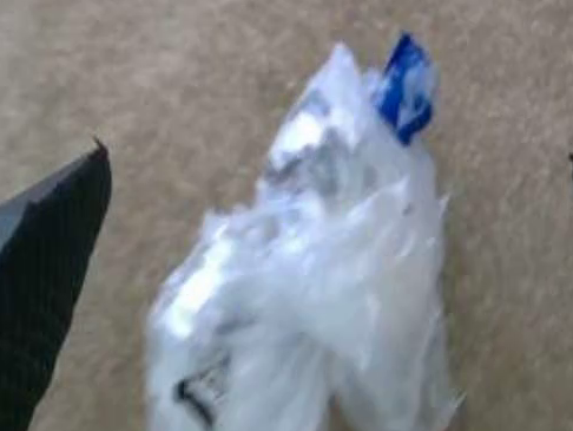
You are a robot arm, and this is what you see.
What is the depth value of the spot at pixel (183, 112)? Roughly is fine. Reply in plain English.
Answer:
The spot at pixel (183, 112) is at a depth of 29 centimeters.
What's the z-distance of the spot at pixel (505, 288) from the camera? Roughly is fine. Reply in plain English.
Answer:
From where the picture was taken, the spot at pixel (505, 288) is about 22 centimeters away.
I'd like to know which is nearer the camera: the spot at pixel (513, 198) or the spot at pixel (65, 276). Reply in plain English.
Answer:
Looking at the spot at pixel (513, 198) and the spot at pixel (65, 276), what sits nearer the lens is the spot at pixel (65, 276).
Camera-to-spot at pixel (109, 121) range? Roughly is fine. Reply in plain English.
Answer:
From the viewpoint of this photo, the spot at pixel (109, 121) is 29 centimeters away.
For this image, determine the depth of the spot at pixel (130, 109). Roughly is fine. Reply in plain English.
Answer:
From the lens, the spot at pixel (130, 109) is about 29 centimeters away.
